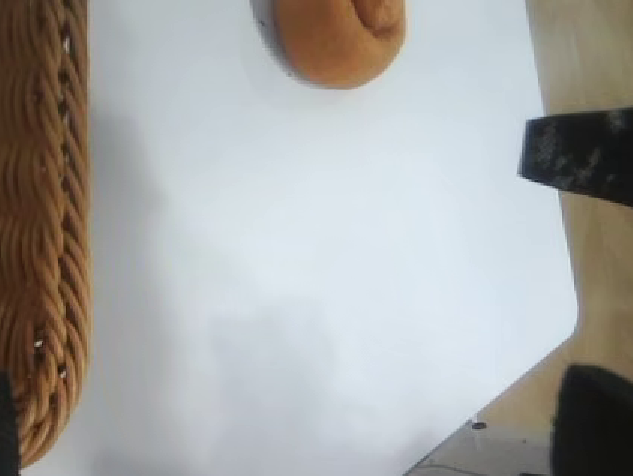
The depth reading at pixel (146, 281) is 0.364 m.
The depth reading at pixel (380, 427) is 0.485 m.
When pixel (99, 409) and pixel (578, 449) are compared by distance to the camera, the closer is pixel (578, 449).
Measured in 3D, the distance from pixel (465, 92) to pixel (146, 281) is 0.312 m.
